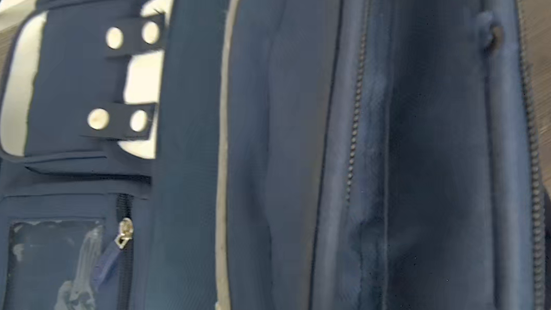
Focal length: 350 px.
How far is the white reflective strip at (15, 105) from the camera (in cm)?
25.8
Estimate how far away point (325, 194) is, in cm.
7.7
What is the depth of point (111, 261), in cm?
23.8
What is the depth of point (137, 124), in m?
0.240
